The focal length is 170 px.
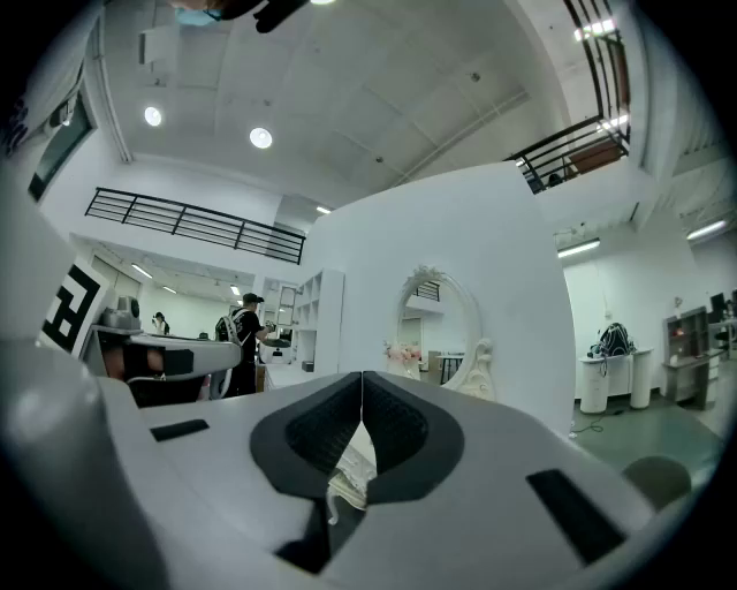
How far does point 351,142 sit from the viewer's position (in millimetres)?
3632

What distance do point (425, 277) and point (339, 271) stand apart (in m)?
1.114

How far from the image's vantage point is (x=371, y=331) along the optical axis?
4.234ft

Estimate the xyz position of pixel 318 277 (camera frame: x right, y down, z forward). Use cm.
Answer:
(-53.2, -15.1, 184.2)

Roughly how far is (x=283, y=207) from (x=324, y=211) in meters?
1.187

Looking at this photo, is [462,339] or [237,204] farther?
[237,204]

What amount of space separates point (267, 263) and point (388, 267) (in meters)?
3.362

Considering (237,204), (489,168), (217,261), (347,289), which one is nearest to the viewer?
(489,168)

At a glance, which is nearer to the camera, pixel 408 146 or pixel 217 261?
pixel 217 261

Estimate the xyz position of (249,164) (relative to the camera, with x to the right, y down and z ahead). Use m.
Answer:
(-3.049, -3.277, 3.378)

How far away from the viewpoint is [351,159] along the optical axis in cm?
410.4

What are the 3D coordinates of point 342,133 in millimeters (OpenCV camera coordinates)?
(-615, -3912, 3408)

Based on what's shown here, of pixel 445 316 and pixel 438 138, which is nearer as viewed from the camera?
pixel 445 316

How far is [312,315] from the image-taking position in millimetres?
1779

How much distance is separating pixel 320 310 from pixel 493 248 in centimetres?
145.4

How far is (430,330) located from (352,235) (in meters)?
1.385

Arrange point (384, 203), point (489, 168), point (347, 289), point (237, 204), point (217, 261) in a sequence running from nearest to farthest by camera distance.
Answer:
1. point (489, 168)
2. point (384, 203)
3. point (347, 289)
4. point (217, 261)
5. point (237, 204)

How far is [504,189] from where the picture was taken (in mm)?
649

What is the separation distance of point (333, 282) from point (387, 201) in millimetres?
956

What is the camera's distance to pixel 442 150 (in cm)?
356.2

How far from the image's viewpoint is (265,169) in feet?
12.015

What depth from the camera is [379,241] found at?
1.438 m

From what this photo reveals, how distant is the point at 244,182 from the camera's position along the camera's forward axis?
3.627m
